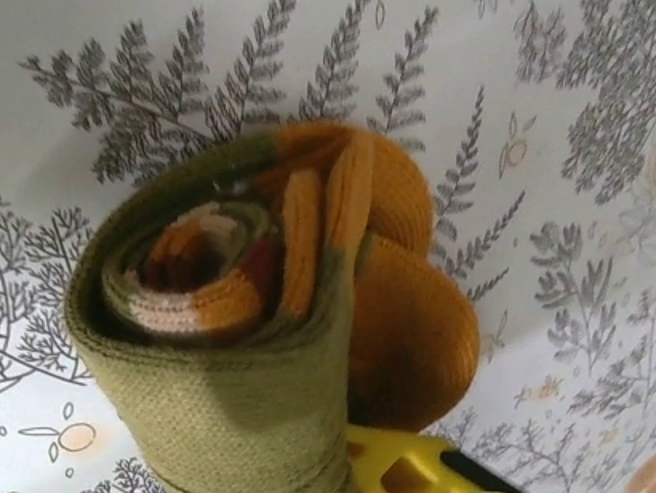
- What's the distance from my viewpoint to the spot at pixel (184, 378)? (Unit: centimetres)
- Close to 10.0 cm.
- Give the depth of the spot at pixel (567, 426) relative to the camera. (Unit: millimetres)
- It's roughly 304 mm from the lens.
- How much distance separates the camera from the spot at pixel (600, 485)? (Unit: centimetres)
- Looks like 37.3 cm.
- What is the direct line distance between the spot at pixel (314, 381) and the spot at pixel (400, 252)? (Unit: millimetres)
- Roughly 51 mm.
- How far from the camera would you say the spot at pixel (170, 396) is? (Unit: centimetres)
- 10.3 cm, roughly.
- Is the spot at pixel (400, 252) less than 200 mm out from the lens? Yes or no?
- yes
